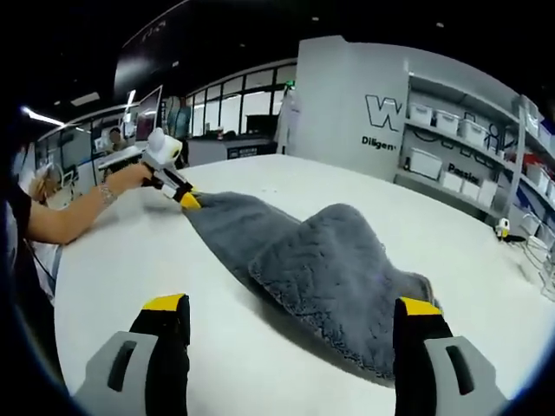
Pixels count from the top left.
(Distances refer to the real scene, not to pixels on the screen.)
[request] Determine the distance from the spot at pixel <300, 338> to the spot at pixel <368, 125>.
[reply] 2.69 m
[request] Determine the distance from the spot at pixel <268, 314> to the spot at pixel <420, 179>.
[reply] 2.07 m
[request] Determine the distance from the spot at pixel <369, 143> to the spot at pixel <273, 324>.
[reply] 2.65 m
